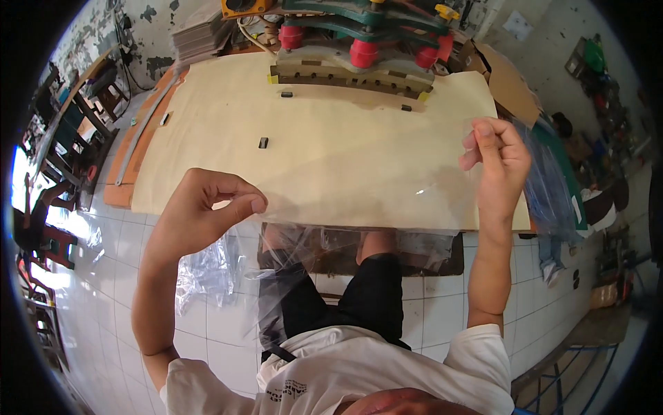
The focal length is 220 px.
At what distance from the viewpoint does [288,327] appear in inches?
19.64

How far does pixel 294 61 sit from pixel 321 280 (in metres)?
1.041

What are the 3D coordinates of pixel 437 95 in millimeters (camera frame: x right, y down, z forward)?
(268, -325, 483)

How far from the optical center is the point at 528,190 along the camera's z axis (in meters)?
0.408

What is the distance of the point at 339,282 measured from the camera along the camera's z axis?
112.9 cm

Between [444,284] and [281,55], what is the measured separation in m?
1.368

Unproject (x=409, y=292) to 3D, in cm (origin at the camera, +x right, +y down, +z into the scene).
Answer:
(39.8, 45.7, 113.6)

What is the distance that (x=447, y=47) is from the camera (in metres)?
0.466

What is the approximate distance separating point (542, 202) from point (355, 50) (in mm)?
582

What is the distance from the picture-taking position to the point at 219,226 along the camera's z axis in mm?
171

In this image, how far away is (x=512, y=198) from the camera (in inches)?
6.98

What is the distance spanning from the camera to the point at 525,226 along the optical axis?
0.383 meters

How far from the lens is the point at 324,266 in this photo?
3.721 ft

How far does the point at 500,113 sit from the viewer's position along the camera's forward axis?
1.460 feet

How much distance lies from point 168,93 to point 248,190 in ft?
1.757

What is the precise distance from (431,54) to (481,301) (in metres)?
0.434

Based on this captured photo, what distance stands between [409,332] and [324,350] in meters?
0.914

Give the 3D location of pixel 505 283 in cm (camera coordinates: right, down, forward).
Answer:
(26.8, 11.3, 25.7)
